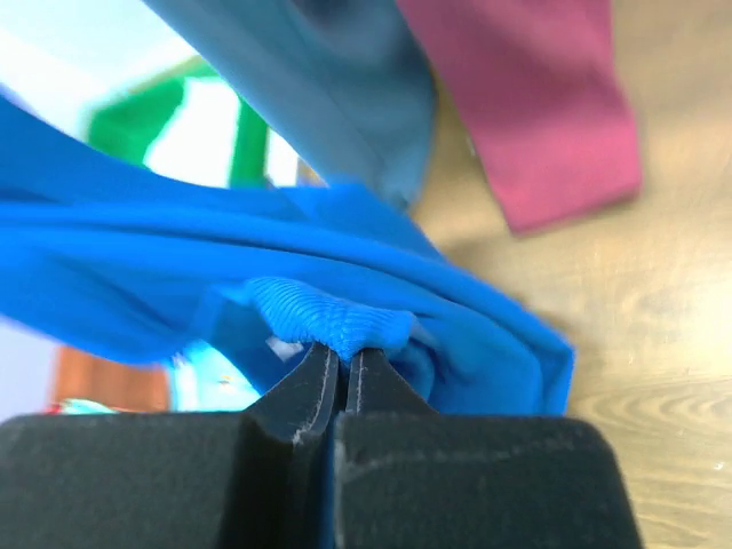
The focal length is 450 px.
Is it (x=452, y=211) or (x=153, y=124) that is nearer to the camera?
(x=452, y=211)

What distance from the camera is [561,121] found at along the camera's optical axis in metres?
0.324

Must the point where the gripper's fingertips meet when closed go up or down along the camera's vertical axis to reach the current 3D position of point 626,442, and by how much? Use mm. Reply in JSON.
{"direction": "down", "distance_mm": 90}

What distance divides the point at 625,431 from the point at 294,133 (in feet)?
0.987

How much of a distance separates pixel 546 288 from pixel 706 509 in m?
0.166

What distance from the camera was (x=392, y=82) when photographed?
366mm

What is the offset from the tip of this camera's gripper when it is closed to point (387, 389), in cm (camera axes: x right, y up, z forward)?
(1.0, -0.3, -5.8)

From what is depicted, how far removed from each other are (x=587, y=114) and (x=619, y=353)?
0.170m

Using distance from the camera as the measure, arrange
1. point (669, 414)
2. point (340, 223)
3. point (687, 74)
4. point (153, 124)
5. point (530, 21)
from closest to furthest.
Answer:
point (340, 223), point (530, 21), point (669, 414), point (687, 74), point (153, 124)

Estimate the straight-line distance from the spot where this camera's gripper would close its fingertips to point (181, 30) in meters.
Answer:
0.194

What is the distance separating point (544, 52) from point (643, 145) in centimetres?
11.9

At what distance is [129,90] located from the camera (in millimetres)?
660

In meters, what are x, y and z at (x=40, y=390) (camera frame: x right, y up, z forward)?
(-0.497, -0.172, 0.671)

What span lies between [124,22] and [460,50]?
64.2 centimetres

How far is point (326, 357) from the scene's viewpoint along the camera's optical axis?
11.3cm

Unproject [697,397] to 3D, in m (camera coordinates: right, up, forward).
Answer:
(0.208, -0.076, 0.281)

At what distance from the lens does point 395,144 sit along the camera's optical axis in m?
0.391

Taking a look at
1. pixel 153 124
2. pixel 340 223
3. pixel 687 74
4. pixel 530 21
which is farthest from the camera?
pixel 153 124

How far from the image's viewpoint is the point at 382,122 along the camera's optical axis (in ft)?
1.216

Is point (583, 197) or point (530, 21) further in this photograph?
point (583, 197)

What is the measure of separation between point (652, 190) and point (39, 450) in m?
0.370

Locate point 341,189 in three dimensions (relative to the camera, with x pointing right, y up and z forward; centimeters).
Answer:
(-1.3, 4.2, 21.5)

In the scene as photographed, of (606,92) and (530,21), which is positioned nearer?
(530,21)

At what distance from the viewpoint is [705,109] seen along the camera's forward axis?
1.012 feet

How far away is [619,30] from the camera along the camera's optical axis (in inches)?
13.74

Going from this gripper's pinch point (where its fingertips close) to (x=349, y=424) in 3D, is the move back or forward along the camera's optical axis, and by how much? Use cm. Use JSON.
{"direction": "back", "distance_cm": 11.5}

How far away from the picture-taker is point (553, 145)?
33.3cm
